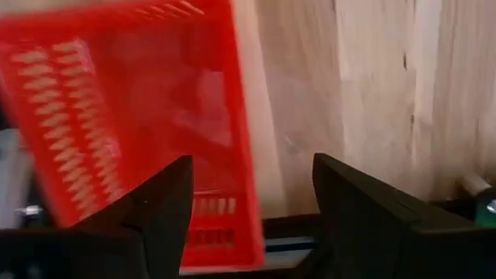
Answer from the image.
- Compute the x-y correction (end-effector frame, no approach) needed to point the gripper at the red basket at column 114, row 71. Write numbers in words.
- left eight centimetres, up two centimetres
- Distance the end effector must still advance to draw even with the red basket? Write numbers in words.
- nine centimetres
